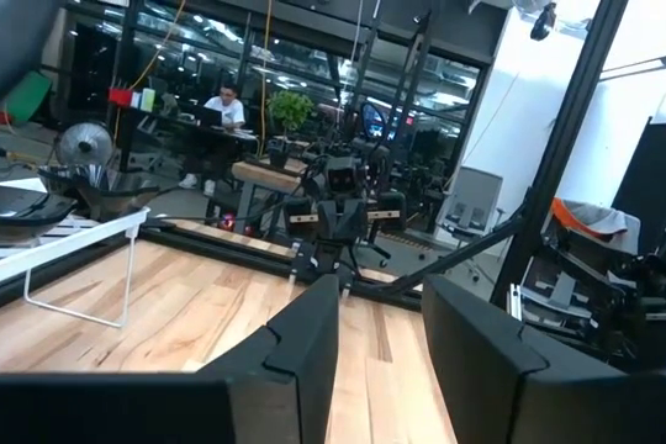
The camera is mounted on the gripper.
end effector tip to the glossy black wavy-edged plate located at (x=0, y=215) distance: 0.351m.
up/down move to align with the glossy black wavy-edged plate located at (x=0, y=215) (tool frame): 0.043m down.
